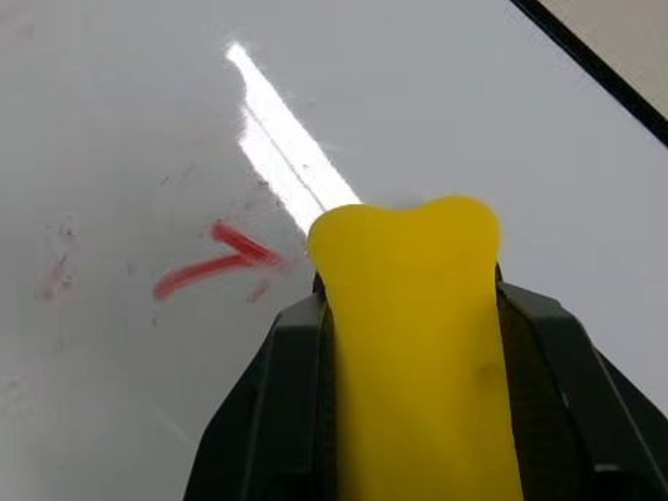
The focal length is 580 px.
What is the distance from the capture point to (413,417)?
0.269 feet

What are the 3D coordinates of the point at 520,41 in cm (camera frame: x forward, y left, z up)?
(13.8, -4.5, 5.0)

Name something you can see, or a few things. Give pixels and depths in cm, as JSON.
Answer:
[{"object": "partly smeared red marker stroke", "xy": [207, 266], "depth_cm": 13.3}, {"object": "dark underside", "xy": [419, 391], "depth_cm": 8.4}]

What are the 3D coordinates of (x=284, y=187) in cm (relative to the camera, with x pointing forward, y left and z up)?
(13.6, 1.2, 1.5)

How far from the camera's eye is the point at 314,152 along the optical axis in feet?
0.452

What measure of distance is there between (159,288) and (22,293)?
1.25 inches

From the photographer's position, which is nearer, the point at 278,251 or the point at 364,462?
the point at 364,462

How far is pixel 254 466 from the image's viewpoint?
0.204 feet

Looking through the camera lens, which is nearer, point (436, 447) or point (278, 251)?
point (436, 447)

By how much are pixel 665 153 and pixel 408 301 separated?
0.079 m

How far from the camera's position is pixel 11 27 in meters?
0.155

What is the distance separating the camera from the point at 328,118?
0.140 metres

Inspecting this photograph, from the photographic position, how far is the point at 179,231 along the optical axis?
0.446ft

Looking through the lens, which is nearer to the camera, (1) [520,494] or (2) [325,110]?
(1) [520,494]

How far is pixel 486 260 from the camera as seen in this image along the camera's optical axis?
0.095 m

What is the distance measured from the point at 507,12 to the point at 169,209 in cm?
9.5

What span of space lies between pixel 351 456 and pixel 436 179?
72 millimetres

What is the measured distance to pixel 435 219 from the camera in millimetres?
100
